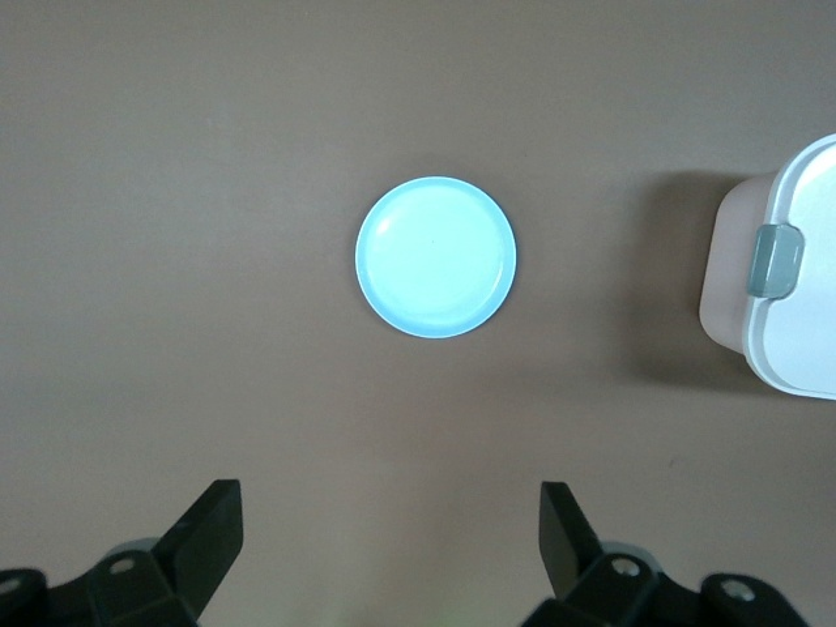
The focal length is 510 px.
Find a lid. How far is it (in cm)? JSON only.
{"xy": [790, 332], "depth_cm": 45.7}
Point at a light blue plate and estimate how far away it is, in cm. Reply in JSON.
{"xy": [436, 248], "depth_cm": 59.8}
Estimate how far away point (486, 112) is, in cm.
57.9
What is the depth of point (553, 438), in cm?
63.6
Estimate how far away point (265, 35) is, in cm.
57.0
